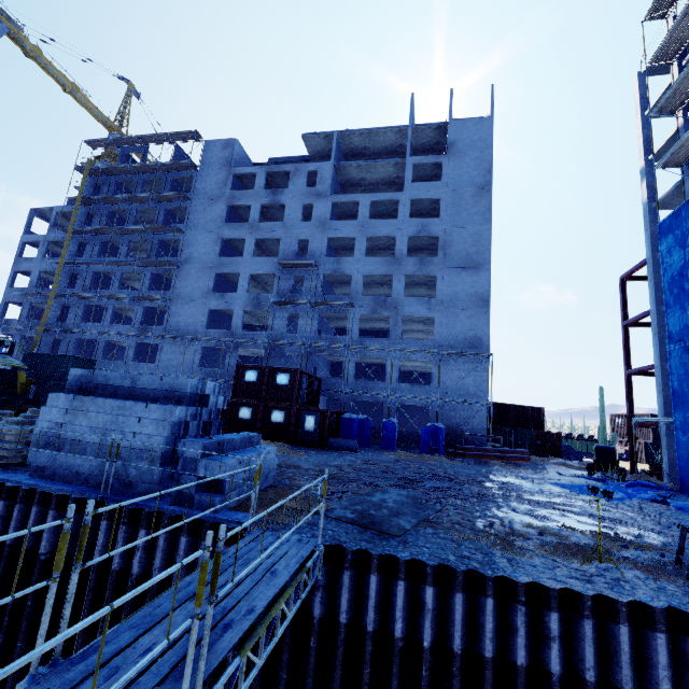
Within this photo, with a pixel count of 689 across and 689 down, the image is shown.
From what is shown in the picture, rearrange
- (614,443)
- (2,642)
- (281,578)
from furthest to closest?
(614,443) > (2,642) > (281,578)

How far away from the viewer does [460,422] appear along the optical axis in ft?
89.1

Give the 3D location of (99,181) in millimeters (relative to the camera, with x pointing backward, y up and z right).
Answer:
(-43094, 20402, -30637)

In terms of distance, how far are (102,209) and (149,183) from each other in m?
6.30

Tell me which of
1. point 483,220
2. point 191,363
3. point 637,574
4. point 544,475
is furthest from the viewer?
point 191,363

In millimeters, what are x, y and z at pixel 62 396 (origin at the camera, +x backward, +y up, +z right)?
(-9430, -1429, -7706)

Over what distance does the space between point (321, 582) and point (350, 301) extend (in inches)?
1025

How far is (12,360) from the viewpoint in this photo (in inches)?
572

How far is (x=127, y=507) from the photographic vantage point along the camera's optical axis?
7.61m

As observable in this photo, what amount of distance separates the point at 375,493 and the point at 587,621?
644cm

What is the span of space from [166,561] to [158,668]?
4806 millimetres

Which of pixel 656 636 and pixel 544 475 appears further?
pixel 544 475

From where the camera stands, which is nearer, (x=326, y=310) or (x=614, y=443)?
(x=614, y=443)

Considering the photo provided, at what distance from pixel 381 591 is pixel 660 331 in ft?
91.4

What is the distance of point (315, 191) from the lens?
1433 inches

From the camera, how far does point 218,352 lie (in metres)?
38.8

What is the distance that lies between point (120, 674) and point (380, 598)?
4544mm

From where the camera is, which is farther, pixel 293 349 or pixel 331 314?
pixel 331 314

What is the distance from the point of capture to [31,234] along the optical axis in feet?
147

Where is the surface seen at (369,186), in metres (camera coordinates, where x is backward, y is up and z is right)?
(-39.78, 18.21, 2.92)

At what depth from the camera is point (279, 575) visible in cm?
518

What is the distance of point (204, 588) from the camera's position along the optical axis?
2.84 meters

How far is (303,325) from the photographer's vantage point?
33.5 metres
